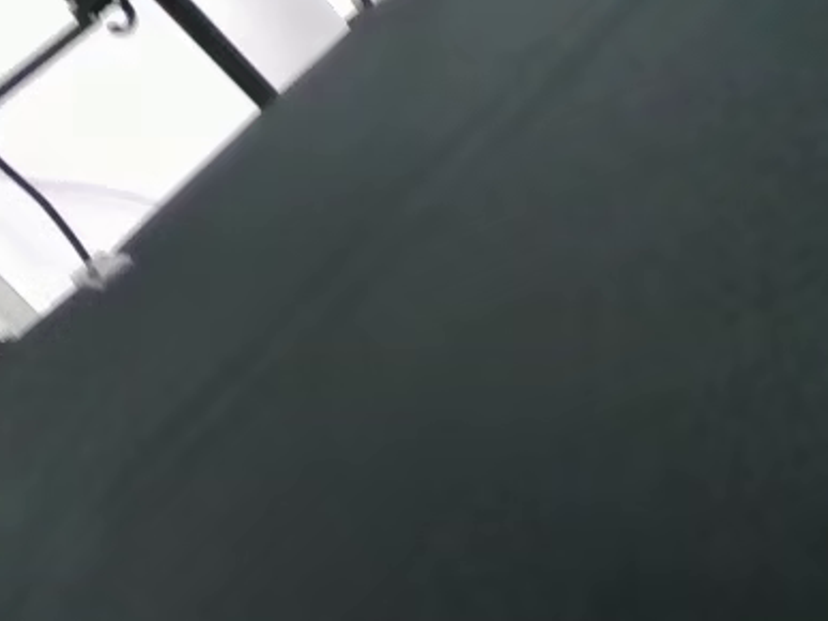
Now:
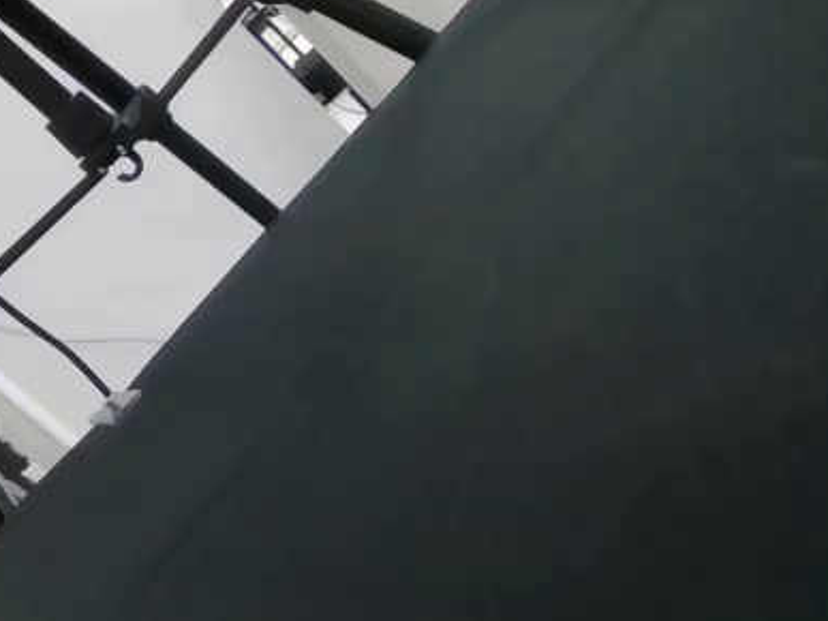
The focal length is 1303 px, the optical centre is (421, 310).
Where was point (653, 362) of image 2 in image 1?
[676, 317]
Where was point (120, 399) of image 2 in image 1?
[103, 261]
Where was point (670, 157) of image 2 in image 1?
[701, 107]
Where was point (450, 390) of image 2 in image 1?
[463, 312]
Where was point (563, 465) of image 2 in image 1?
[580, 406]
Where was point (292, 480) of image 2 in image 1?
[294, 377]
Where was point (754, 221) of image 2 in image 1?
[786, 189]
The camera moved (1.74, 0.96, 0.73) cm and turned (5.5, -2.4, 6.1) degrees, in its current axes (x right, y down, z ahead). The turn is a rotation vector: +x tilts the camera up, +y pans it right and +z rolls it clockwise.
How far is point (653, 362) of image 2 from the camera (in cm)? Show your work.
In image 1: (676, 317)
Lens distortion: small
With the camera's turn undone = (676, 317) rotated by (-5.5, 2.4, -6.1) degrees = (740, 412)
Parallax in x = 740 - 653 = 87 px
Pixels from centre = 740 - 421 = 319 px
Depth = (focal length * move right - pixels from centre * move ahead) / parallax = (1303 * 1.74 - 319 * 0.73) / 87 = (2267.22 - 232.87) / 87 = 2034.35 / 87 = 23.4 cm
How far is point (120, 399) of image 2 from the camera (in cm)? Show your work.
In image 1: (103, 261)
Lens distortion: small
With the camera's turn undone = (103, 261) rotated by (-5.5, 2.4, -6.1) degrees = (163, 417)
Parallax in x = 163 - 120 = 43 px
Pixels from centre = 163 - 421 = -258 px
Depth = (focal length * move right - pixels from centre * move ahead) / parallax = (1303 * 1.74 - (-258) * 0.73) / 43 = (2267.22 - (-188.34)) / 43 = 2455.56 / 43 = 57.1 cm
